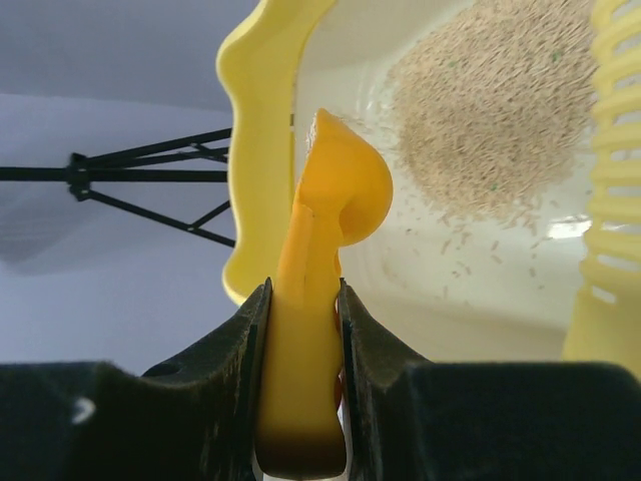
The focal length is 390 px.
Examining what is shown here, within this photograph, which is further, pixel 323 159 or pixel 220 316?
pixel 220 316

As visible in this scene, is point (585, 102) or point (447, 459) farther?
point (585, 102)

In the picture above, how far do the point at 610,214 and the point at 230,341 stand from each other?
13.3 cm

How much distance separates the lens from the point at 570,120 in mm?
222

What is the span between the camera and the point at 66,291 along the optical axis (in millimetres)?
691

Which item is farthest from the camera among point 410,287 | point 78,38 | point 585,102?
point 78,38

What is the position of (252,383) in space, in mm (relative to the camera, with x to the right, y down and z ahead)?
(-16, 32, 90)

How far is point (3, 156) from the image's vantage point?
0.66m

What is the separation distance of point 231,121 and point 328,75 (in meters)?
0.49

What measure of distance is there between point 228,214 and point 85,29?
12.41 inches

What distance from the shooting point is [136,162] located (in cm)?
56.5

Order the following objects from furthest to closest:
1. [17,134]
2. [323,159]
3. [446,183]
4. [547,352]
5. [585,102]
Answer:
[17,134], [446,183], [547,352], [585,102], [323,159]

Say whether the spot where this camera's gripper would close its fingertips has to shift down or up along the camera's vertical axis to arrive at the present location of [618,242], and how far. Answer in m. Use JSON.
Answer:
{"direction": "up", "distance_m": 0.020}

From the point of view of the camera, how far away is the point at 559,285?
0.779 ft

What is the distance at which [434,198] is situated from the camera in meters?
0.33

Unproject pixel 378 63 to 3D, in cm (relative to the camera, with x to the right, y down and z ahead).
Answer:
(5.3, -17.1, 37.4)

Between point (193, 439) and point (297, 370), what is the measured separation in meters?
0.06

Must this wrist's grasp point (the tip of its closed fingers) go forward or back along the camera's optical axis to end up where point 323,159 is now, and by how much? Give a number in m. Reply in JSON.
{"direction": "forward", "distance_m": 0.037}

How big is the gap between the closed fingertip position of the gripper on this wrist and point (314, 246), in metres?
0.02

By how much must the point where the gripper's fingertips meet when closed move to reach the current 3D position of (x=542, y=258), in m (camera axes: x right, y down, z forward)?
(0.144, -0.010, 0.097)

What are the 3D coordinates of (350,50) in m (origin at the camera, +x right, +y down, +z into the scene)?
(0.024, -0.172, 0.352)

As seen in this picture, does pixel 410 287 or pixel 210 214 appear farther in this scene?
pixel 210 214

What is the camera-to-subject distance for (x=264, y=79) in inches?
13.59

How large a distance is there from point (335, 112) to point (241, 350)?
0.35m

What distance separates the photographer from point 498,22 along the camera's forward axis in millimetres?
255

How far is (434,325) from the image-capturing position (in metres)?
0.34

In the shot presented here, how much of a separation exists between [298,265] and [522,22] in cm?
21.9
